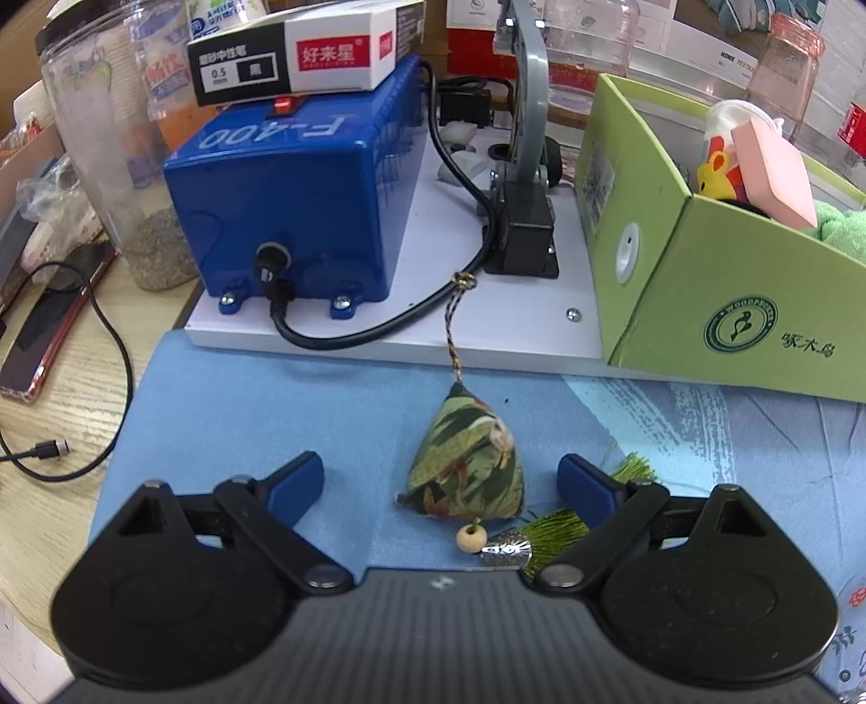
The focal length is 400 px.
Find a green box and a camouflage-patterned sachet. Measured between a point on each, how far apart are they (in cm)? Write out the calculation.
Green box: pixel (704, 282), depth ≈ 11.8 cm
Camouflage-patterned sachet: pixel (466, 466), depth ≈ 11.9 cm
Gap across the image ≈ 10.3 cm
Depth gap = 11.9 - 11.8 = 0.1 cm
Distance = √(gap across the image² + depth gap²) = √(10.3² + 0.1²) = 10.3 cm
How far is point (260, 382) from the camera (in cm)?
17.2
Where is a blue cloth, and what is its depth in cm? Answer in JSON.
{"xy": [244, 379], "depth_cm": 17.3}
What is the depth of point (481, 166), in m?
0.25
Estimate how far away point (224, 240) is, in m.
0.15
